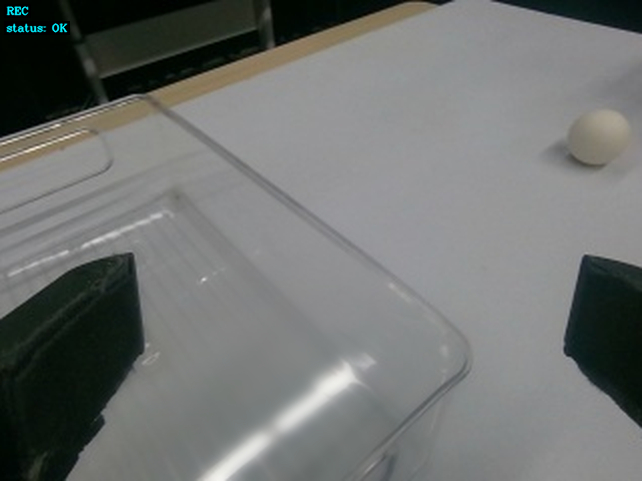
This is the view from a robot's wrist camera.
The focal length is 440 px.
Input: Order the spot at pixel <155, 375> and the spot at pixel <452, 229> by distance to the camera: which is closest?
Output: the spot at pixel <155, 375>
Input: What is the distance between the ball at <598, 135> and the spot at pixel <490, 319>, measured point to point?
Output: 6.9 inches
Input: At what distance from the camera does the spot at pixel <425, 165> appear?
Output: 13.9 inches
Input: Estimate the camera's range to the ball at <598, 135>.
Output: 12.4 inches
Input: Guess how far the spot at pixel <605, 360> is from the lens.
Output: 3.1 inches
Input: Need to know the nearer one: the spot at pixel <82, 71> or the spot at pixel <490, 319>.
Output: the spot at pixel <490, 319>
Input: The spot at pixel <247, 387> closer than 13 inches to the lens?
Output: yep
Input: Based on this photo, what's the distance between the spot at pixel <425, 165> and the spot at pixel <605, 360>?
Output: 11.4 inches
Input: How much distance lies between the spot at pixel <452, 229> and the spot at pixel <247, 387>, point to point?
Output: 6.7 inches
